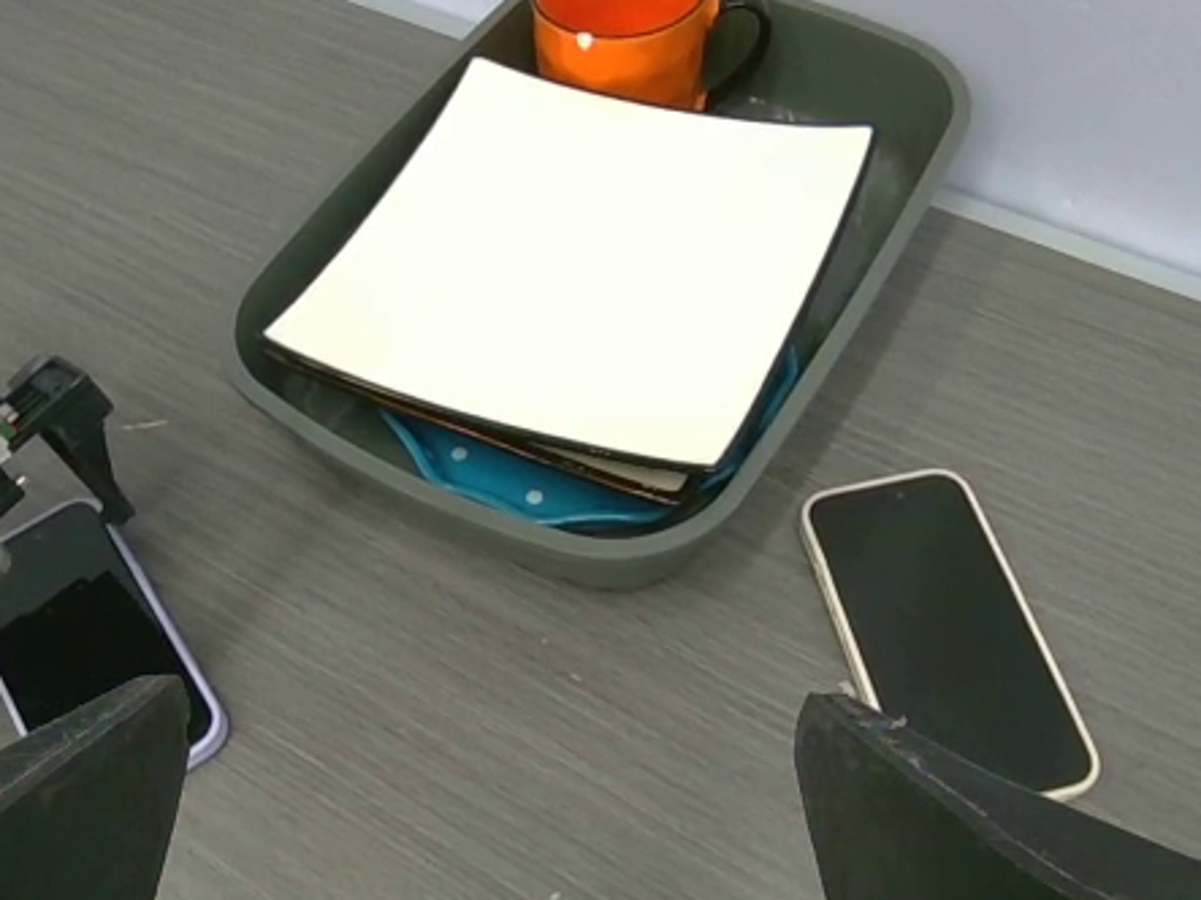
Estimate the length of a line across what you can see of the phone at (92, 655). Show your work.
Actual size ≈ 7.6 cm
Edges: (6, 705), (166, 613)
Apparent size = √((166 − 6)² + (705 − 613)²) = 185 px
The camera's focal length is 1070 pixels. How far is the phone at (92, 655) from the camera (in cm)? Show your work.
Depth = focal length × actual size ÷ apparent size = 1070 × 7.6 ÷ 185 = 44.0 cm
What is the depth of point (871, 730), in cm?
12.4
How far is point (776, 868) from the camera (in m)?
0.398
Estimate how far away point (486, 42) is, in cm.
55.7
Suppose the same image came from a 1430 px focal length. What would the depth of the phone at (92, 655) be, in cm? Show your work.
Depth = focal length × actual size ÷ apparent size = 1430 × 7.6 ÷ 185 = 58.7 cm
